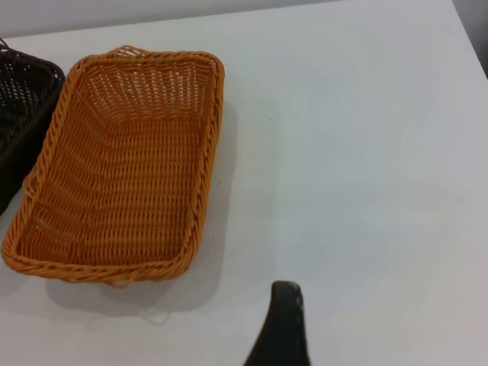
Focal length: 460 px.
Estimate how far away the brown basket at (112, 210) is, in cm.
53.8
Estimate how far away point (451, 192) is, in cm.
53.4
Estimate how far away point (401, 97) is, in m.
0.620
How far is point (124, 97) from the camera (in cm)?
63.6
